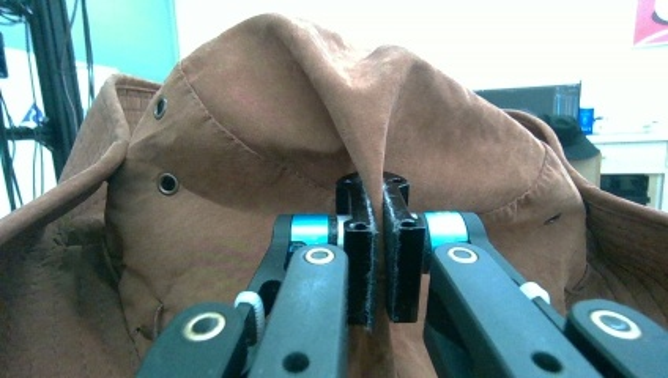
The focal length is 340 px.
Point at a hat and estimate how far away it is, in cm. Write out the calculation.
Pixel: (580, 150)
Edge pixels: (558, 115), (586, 159)
Size in the image = √((586 − 558)² + (159 − 115)²) = 52 px
Actual size ≈ 18.9 cm
Distance from the camera = focal length × actual size / size in the image = 340 × 18.9 / 52 = 123.6 cm
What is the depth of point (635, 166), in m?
2.097
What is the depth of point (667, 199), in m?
2.072
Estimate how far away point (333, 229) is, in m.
0.088
